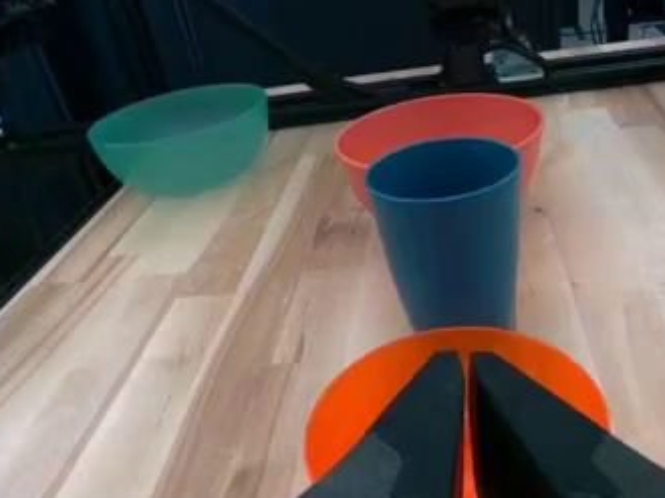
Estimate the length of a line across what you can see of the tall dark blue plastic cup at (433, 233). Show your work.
Physical span ≈ 6.6 cm
Endpoints: (381, 233), (516, 233)
Span in pixels = 516 - 381 = 135 px
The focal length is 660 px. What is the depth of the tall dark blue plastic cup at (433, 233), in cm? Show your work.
Depth = focal length · physical span / span in pixels = 660 · 6.6 / 135 = 32.3 cm
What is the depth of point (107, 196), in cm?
64.6
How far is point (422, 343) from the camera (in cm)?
30.2
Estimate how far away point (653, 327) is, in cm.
35.6
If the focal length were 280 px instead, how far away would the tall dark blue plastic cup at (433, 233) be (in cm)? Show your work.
Depth = focal length · physical span / span in pixels = 280 · 6.6 / 135 = 13.7 cm
